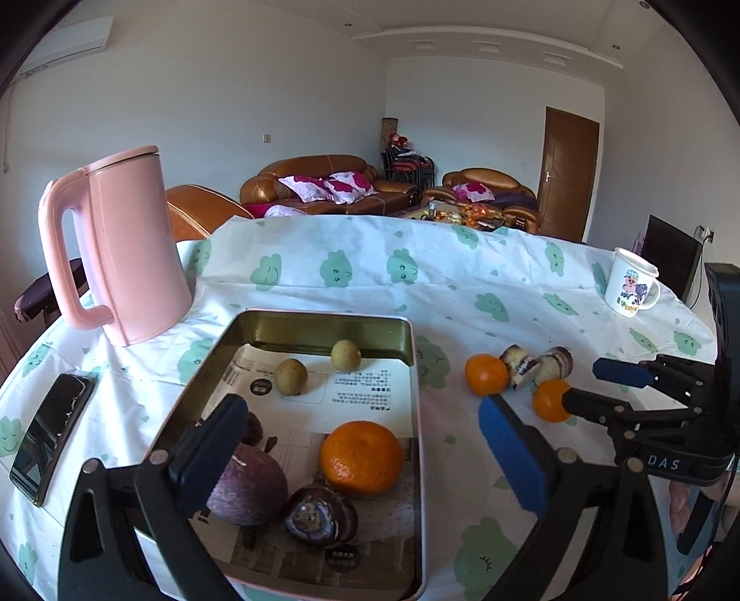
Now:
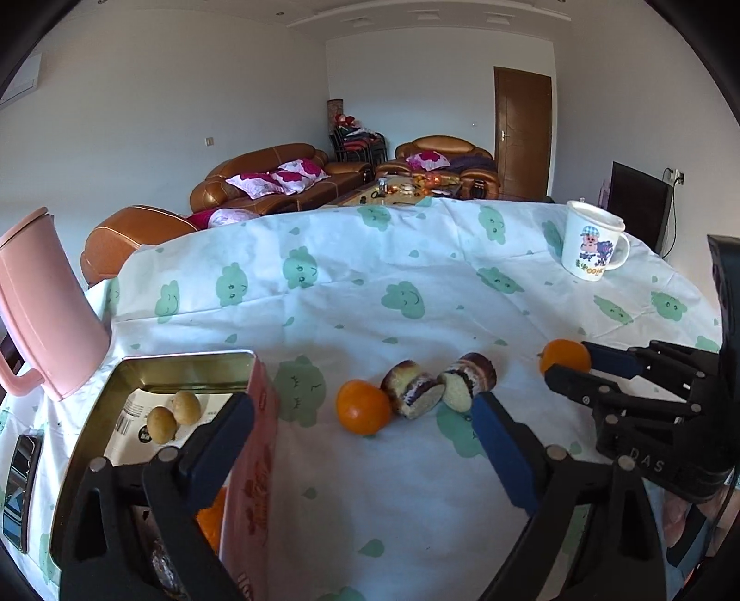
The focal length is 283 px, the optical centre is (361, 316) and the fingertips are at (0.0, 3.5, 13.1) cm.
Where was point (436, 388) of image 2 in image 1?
[538, 366]
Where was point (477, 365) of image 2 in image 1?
[563, 354]
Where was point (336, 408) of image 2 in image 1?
[465, 374]
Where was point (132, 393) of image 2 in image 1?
[242, 346]
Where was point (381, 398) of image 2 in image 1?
[503, 367]
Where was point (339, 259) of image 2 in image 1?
[435, 266]
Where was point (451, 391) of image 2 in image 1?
[544, 371]
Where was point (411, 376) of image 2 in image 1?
[523, 354]
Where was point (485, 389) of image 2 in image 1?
[567, 373]
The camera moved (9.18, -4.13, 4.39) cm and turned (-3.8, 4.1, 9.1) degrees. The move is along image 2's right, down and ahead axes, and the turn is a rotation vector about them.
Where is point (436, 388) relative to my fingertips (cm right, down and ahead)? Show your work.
Same point in image 1: (538, 366)
Lens distortion: too large to triangulate
Depth ≈ 17.2 cm
Right of the camera ≈ 4.8 cm
Down from the camera ≈ 4.6 cm
Offset = (right, down, depth) − fingertips = (4.8, 4.6, 17.2) − (0.0, 3.5, 13.1) = (4.8, 1.1, 4.1) cm
Between the fingers? no
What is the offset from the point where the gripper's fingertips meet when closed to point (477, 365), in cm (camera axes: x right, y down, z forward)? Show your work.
Same point in image 1: (563, 354)
Lens distortion: noticeable, but triangulation still works here
Without the rotation = (563, 354) rotated by (3.8, -4.1, -9.1) degrees = (535, 305)
Parallax in y = 305 − 365 = -60 px
Pixels from centre = 305 − 316 = -11 px
Depth = (focal length × move down − pixels from centre × move ahead) / parallax = (283 × (-4.13) − (-11) × 4.39) / (-60) = (-1168.79 − (-48.29)) / (-60) = -1120.5 / (-60) = 18.7 cm
Right of the camera ≈ 8.2 cm
Down from the camera ≈ 3.5 cm
Offset = (right, down, depth) − fingertips = (8.2, 3.5, 18.7) − (0.0, 3.5, 13.1) = (8.2, 0.0, 5.6) cm
Between the fingers? no
